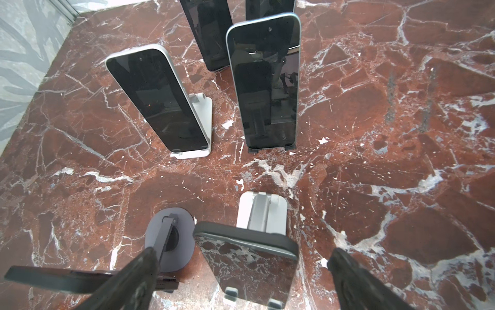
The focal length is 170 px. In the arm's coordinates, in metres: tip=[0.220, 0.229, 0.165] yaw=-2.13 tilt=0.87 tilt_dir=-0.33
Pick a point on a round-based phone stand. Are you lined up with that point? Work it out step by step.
Round-based phone stand: pixel (178, 248)
Spot straight below the gripper: (247, 251)
Gap right in the image ≈ -0.133 m
Gap up in the image ≈ -0.010 m
Image right, in the arm's axes = (cos(yaw), sin(yaw)) = (cos(-2.13), sin(-2.13)) = (-0.531, -0.848)
Image up, in the arm's axes = (-sin(yaw), cos(yaw)) = (0.848, -0.531)
Move = gap right · image right + gap up · image up = -0.133 · (-0.531, -0.848) + (-0.010) · (0.848, -0.531) = (0.062, 0.118) m
New position = tip + move = (0.220, 0.229) + (0.062, 0.118) = (0.282, 0.347) m
Length of the move = √(0.062² + 0.118²) = 0.133 m
Lined up (within 0.02 m)? 0.133 ≥ 0.02, so no
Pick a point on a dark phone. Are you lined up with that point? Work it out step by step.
Dark phone: pixel (208, 17)
Spot straight below the gripper: (247, 251)
Gap right in the image ≈ -0.069 m
Gap up in the image ≈ 0.316 m
Image right, in the arm's axes = (cos(yaw), sin(yaw)) = (cos(-2.13), sin(-2.13)) = (-0.531, -0.848)
Image up, in the arm's axes = (-sin(yaw), cos(yaw)) = (0.848, -0.531)
Move = gap right · image right + gap up · image up = -0.069 · (-0.531, -0.848) + 0.316 · (0.848, -0.531) = (0.305, -0.109) m
New position = tip + move = (0.220, 0.229) + (0.305, -0.109) = (0.525, 0.120) m
Length of the move = √(0.305² + (-0.109)²) = 0.324 m
Lined up (within 0.02 m)? 0.324 ≥ 0.02, so no
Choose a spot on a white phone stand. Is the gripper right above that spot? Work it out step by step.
White phone stand: pixel (201, 102)
Spot straight below the gripper: (247, 251)
Gap right in the image ≈ -0.108 m
Gap up in the image ≈ 0.217 m
Image right, in the arm's axes = (cos(yaw), sin(yaw)) = (cos(-2.13), sin(-2.13)) = (-0.531, -0.848)
Image up, in the arm's axes = (-sin(yaw), cos(yaw)) = (0.848, -0.531)
Move = gap right · image right + gap up · image up = -0.108 · (-0.531, -0.848) + 0.217 · (0.848, -0.531) = (0.241, -0.024) m
New position = tip + move = (0.220, 0.229) + (0.241, -0.024) = (0.461, 0.205) m
Length of the move = √(0.241² + (-0.024)²) = 0.242 m
Lined up (within 0.02 m)? 0.242 ≥ 0.02, so no
